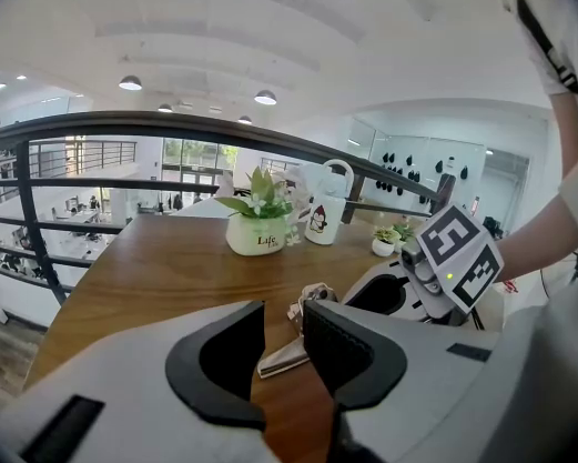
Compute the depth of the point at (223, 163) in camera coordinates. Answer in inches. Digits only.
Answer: 205.5
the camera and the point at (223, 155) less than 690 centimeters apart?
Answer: Yep.
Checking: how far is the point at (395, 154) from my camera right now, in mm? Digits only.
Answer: 3616
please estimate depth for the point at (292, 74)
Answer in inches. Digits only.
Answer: 124.4
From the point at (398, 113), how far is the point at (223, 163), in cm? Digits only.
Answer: 528.4
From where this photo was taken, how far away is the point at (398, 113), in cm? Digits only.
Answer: 277.2
